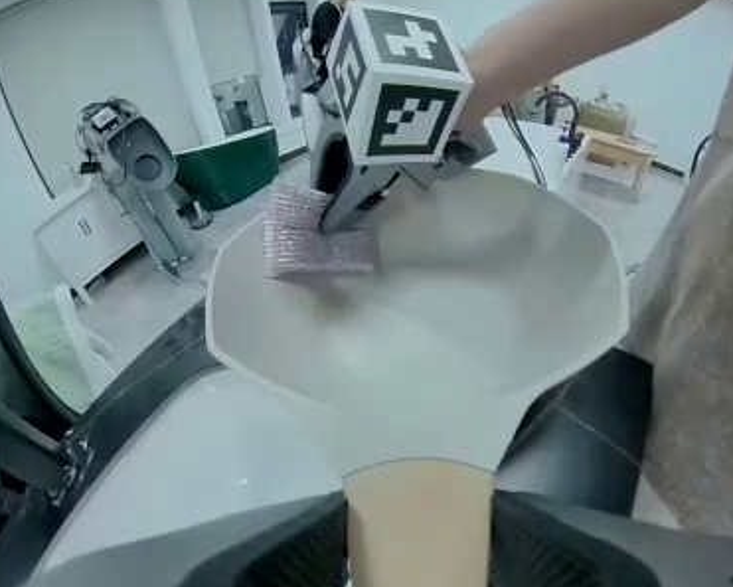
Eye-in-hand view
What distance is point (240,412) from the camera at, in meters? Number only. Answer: 0.25
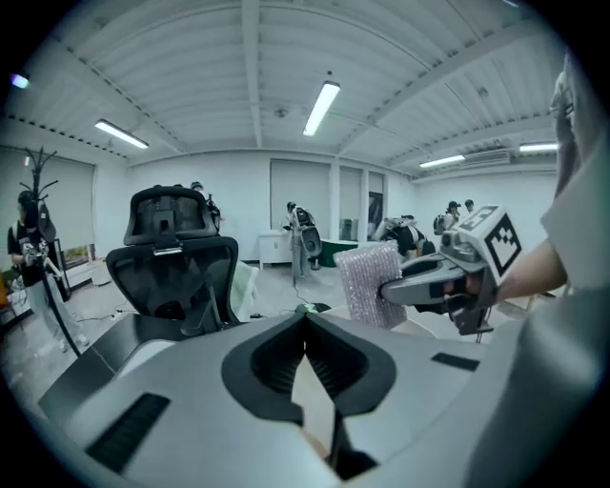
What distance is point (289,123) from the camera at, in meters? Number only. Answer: 2.22
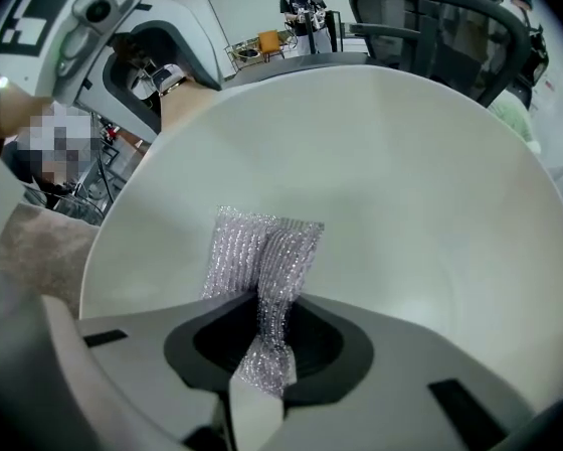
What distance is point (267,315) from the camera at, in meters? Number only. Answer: 0.09
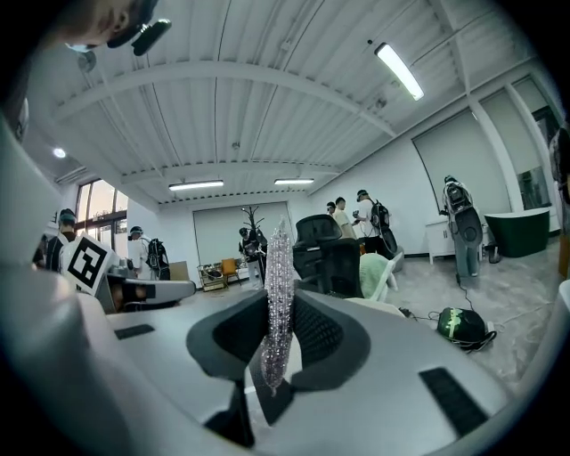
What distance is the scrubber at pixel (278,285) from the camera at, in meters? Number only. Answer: 0.09
